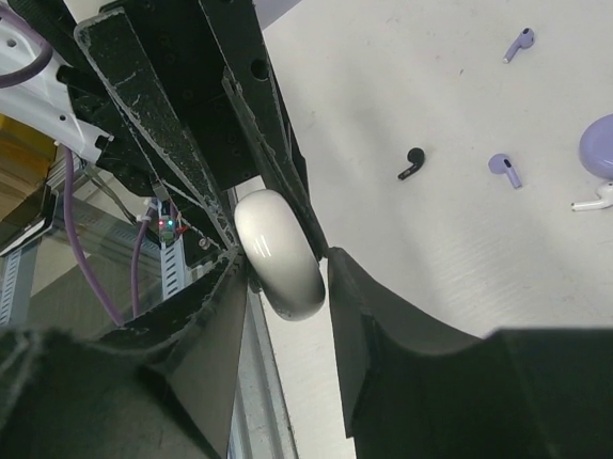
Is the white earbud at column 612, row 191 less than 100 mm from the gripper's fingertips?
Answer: nope
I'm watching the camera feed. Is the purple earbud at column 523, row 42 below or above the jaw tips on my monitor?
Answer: In the image, the purple earbud at column 523, row 42 is above the jaw tips.
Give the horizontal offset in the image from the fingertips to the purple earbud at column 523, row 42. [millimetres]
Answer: Best guess: 206 mm right.
